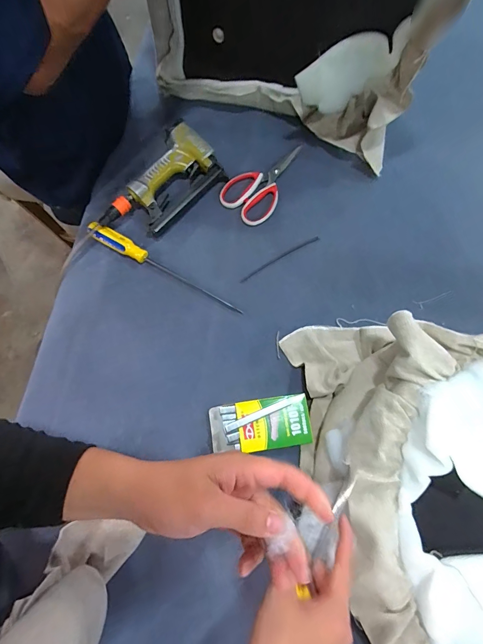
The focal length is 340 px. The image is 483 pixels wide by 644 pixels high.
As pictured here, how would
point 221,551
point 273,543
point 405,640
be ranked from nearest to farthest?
point 273,543 → point 405,640 → point 221,551

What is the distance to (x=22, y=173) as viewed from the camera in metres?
0.589

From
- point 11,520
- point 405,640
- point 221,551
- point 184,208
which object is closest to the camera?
point 11,520

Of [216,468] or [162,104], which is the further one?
[162,104]

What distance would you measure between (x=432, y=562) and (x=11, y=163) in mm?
815

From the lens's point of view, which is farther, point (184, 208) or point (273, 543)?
point (184, 208)

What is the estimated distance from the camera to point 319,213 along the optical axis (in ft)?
2.056

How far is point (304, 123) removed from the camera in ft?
2.146

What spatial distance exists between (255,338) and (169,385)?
0.168m

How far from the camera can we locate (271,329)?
58.7 cm

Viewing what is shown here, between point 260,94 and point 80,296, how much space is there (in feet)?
1.599

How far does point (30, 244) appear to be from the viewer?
1.408 metres

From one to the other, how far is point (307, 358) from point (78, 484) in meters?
0.376

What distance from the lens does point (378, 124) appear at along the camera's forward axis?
0.554 m

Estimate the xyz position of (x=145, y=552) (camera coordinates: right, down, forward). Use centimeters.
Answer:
(-14.2, 33.9, 50.5)

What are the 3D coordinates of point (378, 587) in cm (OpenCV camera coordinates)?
(15.0, 29.0, 37.6)

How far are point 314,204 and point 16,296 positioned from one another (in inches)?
51.13

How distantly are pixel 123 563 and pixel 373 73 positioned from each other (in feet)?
2.699

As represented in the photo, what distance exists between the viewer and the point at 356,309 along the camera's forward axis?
1.942 ft

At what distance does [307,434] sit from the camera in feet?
1.696

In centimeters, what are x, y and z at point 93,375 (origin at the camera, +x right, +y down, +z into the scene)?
(-25.4, 9.1, 58.9)

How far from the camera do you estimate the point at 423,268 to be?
2.033 ft
